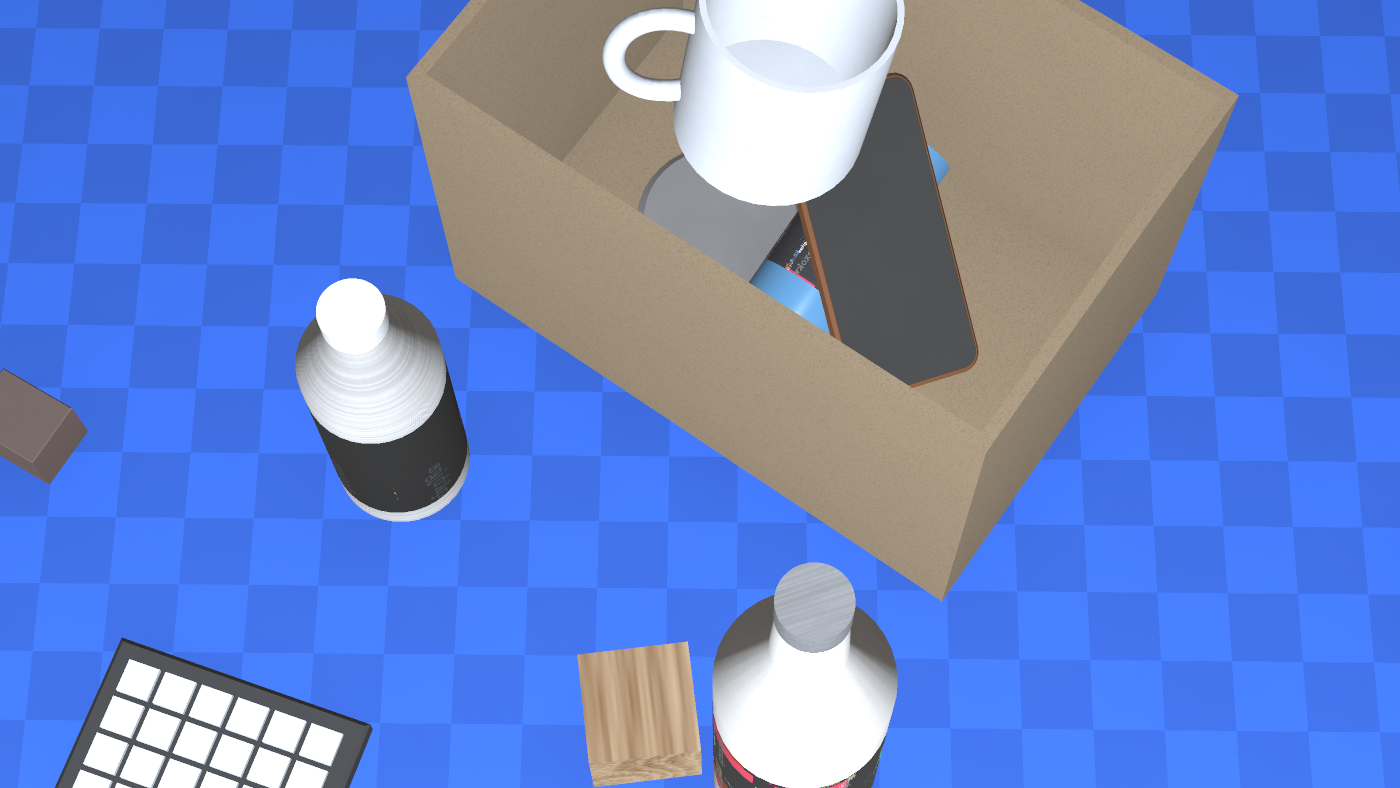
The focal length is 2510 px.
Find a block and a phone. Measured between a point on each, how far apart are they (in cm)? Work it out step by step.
Block: at (640, 714), depth ~ 116.2 cm
Phone: at (891, 252), depth ~ 117.7 cm
Gap in the image plane ~ 24.4 cm
Depth gap = 117.7 - 116.2 = 1.5 cm
Total distance = sqrt(gap in the image plane**2 + depth gap**2) = sqrt(24.4**2 + 1.5**2) = 24.4 cm
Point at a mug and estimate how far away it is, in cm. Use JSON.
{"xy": [756, 113], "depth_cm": 106.7}
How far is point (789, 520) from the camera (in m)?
1.25
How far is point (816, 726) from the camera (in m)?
0.99
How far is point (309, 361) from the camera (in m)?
1.12
